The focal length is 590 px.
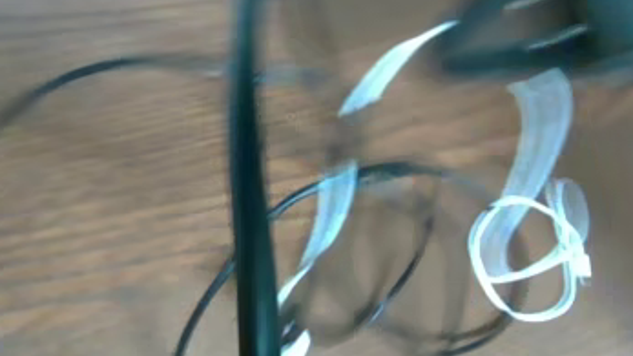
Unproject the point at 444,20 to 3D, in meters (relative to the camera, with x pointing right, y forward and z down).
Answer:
(0.110, 0.545, -0.138)

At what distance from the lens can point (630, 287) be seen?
517 mm

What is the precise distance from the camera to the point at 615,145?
1.858 feet

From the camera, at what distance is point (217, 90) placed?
0.440 metres

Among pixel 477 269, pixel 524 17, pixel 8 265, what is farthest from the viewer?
pixel 477 269

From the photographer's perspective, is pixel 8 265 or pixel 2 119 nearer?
pixel 8 265

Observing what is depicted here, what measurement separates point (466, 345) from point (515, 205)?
126 mm

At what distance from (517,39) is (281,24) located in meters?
0.238

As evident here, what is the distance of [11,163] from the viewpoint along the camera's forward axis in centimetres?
36.8

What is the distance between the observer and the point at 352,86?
1.592ft

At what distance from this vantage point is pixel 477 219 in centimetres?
48.5

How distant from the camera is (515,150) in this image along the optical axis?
0.522 meters

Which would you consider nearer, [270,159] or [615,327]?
[270,159]

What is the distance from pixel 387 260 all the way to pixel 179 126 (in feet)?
0.591

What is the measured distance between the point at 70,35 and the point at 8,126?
8.3 centimetres

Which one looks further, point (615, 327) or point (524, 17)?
point (615, 327)

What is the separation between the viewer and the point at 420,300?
44.3 cm

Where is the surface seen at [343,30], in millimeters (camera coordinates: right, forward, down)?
(21, 501, -122)

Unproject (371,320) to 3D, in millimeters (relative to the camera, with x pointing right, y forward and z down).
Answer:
(37, 424, 101)

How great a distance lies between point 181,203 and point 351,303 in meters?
0.138

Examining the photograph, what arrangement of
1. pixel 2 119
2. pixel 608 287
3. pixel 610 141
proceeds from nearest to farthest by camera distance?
pixel 2 119, pixel 608 287, pixel 610 141

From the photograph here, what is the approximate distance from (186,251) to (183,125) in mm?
93

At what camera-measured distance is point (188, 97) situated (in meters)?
0.429
